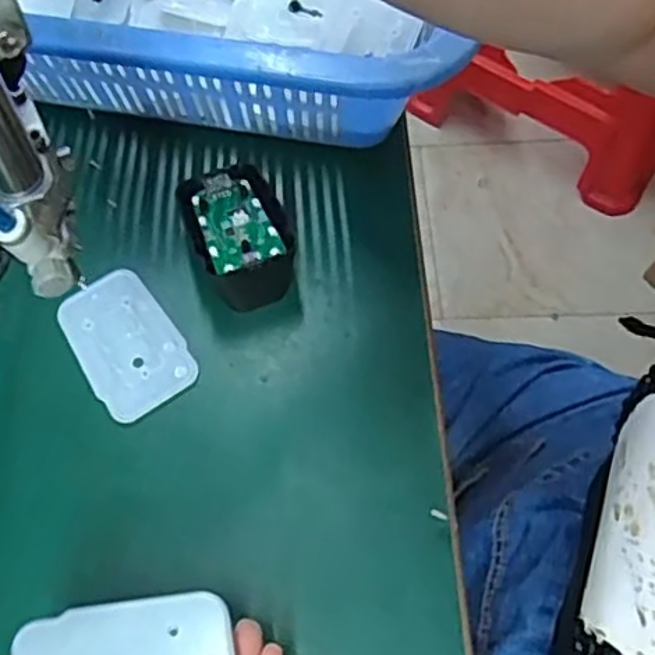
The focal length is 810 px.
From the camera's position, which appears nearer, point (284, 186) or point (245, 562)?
point (245, 562)

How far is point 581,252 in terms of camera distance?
4.008 ft

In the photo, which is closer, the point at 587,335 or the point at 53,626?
the point at 53,626

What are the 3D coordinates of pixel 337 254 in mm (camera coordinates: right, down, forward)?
(5, -36, 397)

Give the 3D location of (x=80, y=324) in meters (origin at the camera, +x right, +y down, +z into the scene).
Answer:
(-0.117, -0.001, 0.378)

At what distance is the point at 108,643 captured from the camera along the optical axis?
267 millimetres

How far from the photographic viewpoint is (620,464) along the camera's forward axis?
286 mm

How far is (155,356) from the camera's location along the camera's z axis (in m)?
0.374

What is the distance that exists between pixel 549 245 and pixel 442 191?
17.4 cm

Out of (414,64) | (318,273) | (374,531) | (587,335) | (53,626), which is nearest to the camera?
(53,626)

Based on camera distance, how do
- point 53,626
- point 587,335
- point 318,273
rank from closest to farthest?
point 53,626 → point 318,273 → point 587,335

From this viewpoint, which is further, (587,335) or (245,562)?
(587,335)

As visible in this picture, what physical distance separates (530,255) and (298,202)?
0.860m

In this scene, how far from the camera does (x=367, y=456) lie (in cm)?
36.4

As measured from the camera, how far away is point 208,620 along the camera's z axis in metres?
0.272

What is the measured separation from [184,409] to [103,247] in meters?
0.093

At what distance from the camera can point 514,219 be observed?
1.241 meters

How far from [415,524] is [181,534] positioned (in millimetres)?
98

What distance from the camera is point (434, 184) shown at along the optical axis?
1251 millimetres

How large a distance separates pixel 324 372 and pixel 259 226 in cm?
7.3

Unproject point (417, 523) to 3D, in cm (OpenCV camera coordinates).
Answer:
(3.6, 8.0, 35.3)

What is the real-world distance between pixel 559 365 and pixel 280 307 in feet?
0.824

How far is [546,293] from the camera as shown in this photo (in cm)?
119.2
